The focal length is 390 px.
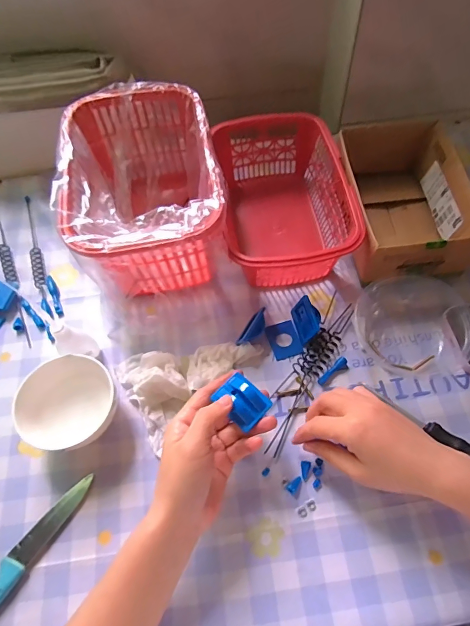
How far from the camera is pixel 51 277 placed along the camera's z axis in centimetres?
47.5

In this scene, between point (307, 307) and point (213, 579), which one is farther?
point (307, 307)

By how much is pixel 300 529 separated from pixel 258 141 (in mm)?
445

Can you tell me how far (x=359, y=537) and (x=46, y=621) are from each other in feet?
0.891

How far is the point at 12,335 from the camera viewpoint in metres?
0.445

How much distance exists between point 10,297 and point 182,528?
0.335m

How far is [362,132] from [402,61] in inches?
3.56

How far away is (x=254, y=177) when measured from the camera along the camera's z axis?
1.748 ft

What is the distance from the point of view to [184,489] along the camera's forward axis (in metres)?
0.279

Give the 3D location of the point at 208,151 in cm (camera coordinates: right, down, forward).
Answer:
(-2.5, -16.3, 40.8)

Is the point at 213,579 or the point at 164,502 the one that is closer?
the point at 164,502

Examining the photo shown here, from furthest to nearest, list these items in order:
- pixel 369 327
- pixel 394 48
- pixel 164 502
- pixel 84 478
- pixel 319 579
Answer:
pixel 394 48, pixel 369 327, pixel 84 478, pixel 319 579, pixel 164 502

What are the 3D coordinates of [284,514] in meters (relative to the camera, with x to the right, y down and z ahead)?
(0.045, 0.183, 0.336)

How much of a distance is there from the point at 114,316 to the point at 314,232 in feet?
0.860

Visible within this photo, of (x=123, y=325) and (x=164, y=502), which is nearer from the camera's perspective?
(x=164, y=502)

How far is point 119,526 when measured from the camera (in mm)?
342

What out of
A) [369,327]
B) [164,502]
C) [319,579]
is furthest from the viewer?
[369,327]

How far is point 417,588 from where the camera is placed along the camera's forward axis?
0.299 m

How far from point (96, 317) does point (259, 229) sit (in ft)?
0.736

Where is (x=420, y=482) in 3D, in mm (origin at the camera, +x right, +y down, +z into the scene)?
(143, 131, 281)

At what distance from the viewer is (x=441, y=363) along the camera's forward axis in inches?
15.34

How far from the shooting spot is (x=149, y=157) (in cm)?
52.5

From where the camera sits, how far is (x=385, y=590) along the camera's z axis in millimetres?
301
